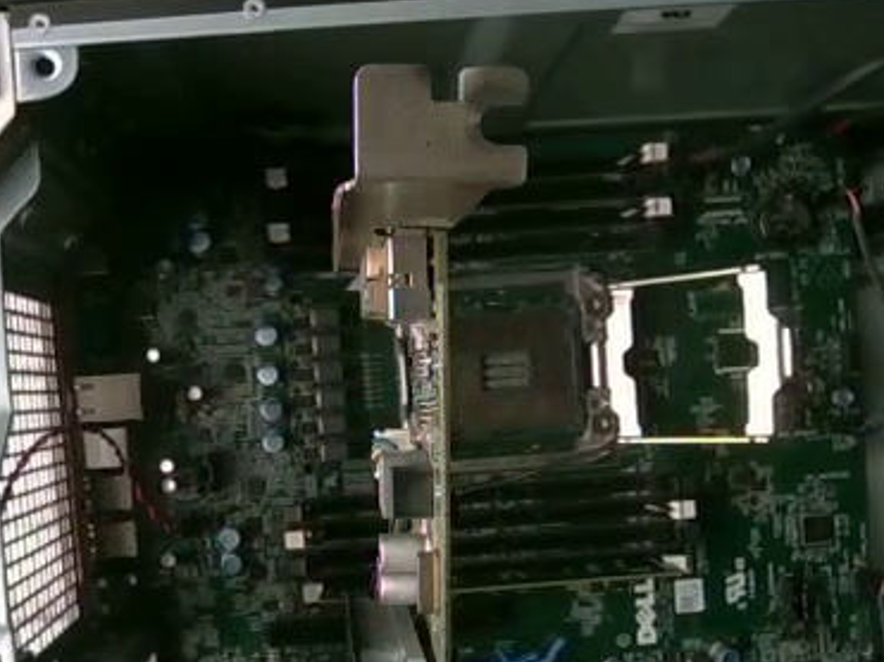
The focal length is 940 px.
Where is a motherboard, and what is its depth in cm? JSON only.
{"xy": [644, 391], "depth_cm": 36.6}
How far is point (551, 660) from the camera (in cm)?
37.0
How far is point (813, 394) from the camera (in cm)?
37.1
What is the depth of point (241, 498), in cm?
37.0
